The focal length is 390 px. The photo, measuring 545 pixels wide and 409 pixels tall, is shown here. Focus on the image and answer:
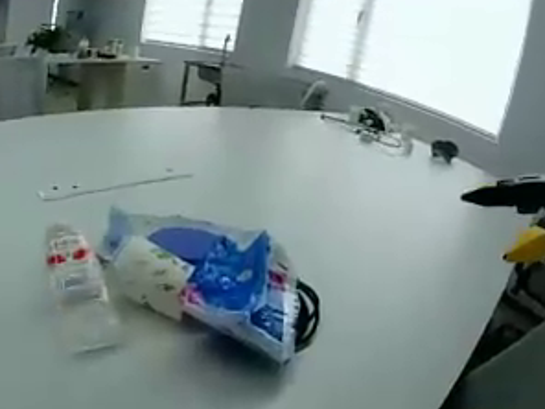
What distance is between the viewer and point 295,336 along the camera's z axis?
36.3 cm

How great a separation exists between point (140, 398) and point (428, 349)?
0.318 m

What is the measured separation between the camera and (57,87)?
4.770 m

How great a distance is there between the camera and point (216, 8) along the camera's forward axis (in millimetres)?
3573

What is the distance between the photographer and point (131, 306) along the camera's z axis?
0.362 meters

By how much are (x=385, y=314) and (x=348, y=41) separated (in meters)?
2.694

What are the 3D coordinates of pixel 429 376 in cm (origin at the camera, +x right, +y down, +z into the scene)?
(17.2, 17.6, 36.1)

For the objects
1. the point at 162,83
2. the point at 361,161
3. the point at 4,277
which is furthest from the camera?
the point at 162,83

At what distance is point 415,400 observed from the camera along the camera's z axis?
0.324 m

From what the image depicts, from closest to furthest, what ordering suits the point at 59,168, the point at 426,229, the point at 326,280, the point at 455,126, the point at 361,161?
the point at 326,280
the point at 59,168
the point at 426,229
the point at 361,161
the point at 455,126

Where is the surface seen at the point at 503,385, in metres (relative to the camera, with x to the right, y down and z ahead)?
(0.240, 0.171, 0.311)

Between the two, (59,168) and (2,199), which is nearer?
(2,199)

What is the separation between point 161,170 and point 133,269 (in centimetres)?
41.7

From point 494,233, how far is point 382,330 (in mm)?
640

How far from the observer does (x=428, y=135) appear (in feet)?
7.881

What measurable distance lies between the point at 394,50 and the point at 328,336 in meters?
2.576

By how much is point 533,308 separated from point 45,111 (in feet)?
7.352

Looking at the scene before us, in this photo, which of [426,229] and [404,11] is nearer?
[426,229]

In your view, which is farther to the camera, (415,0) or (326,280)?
(415,0)

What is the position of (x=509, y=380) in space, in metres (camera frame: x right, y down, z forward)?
(0.245, 0.165, 0.311)

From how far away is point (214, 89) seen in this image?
340.9cm

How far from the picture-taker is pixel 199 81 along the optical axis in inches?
135.18

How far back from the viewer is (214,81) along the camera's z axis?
3178 mm
